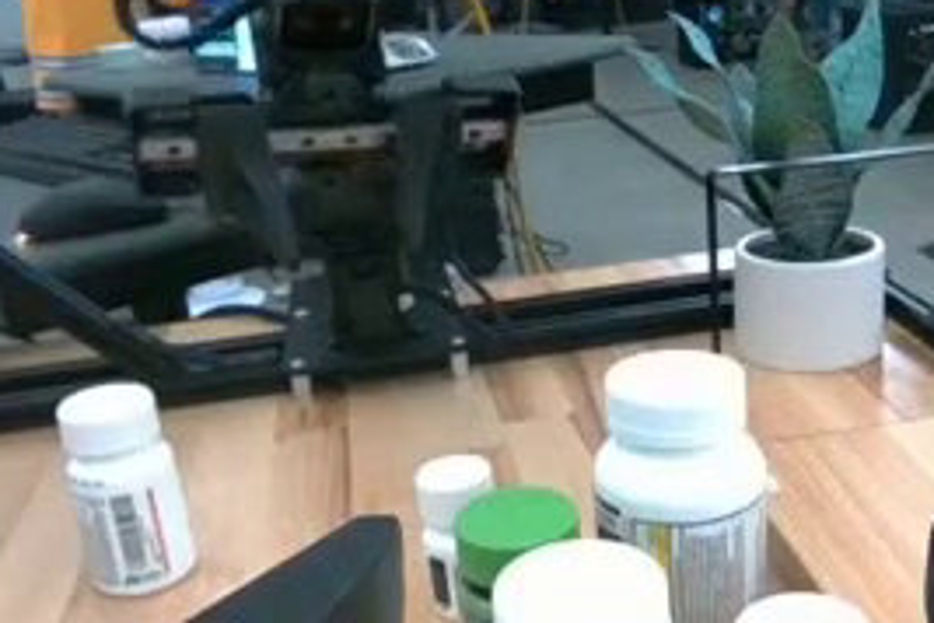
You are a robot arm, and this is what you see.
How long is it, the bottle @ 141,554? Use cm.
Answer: 10 cm.
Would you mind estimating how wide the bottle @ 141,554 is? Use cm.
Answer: 5 cm.
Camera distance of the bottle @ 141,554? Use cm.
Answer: 54 cm.
